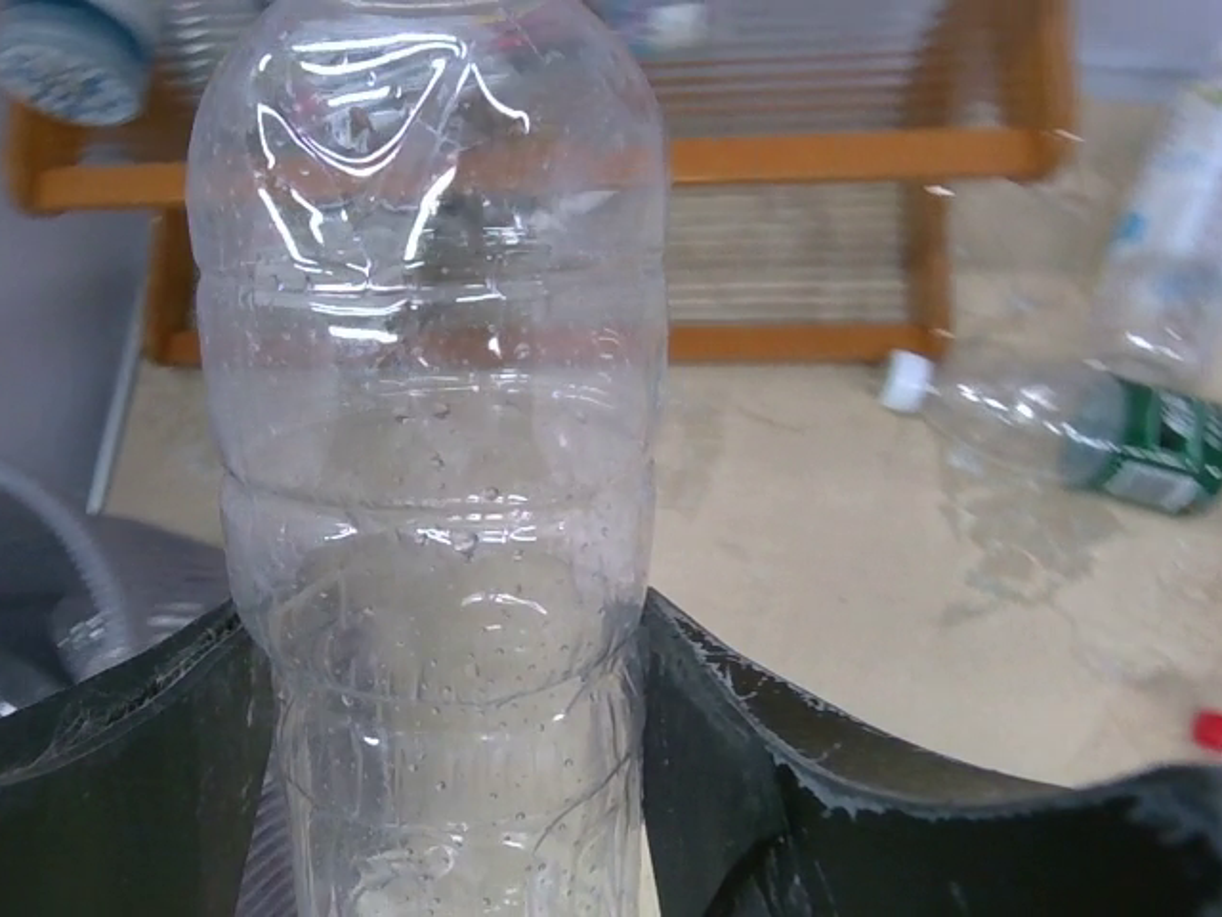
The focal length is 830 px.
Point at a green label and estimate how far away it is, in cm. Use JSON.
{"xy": [1165, 469], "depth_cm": 40.9}
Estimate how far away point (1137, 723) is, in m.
0.444
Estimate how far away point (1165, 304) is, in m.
0.424
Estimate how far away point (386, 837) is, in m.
0.126
